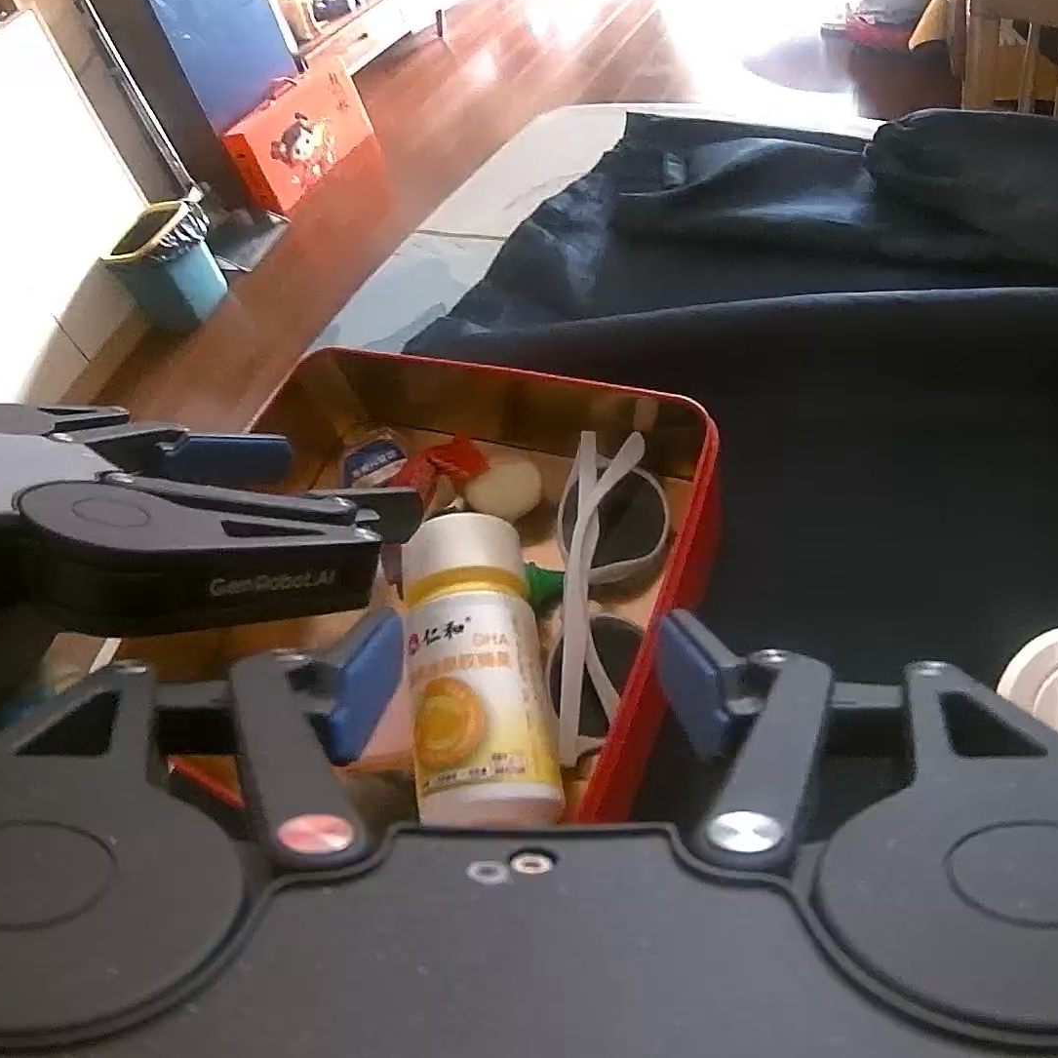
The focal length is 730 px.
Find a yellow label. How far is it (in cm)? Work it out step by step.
Pixel: (476, 677)
Edges: (409, 697), (543, 685)
Apparent span = √((543 - 409)² + (697 - 685)²) = 135 px
Real span ≈ 4.3 cm
Depth = focal length · real span / apparent span = 730 · 4.3 / 135 = 23.3 cm
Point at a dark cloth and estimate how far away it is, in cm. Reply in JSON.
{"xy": [915, 496], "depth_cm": 27.2}
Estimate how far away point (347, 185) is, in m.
2.140
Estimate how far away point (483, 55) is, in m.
2.670
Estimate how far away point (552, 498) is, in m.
0.297
